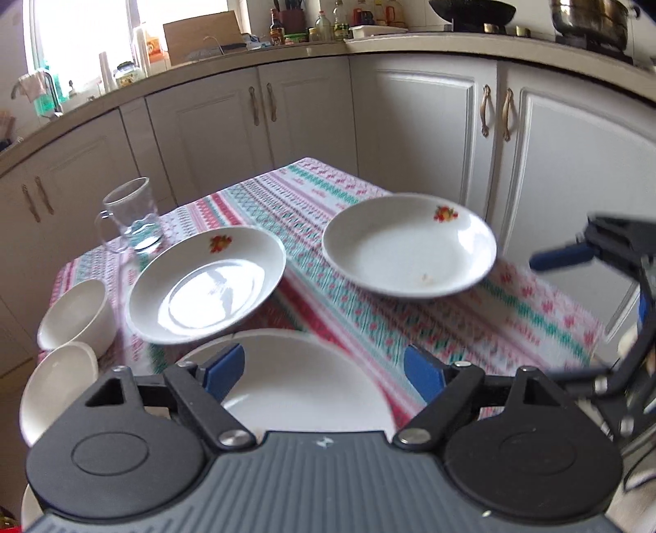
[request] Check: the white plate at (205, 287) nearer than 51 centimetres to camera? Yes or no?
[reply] Yes
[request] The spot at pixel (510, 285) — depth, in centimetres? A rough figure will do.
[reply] 27 centimetres
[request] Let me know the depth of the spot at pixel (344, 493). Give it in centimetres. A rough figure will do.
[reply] 4 centimetres
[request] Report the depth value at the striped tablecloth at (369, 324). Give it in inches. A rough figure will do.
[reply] 10 inches
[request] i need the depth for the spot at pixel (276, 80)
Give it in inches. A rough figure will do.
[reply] 35 inches
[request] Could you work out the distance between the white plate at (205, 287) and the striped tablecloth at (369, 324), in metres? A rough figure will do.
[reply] 0.19 metres
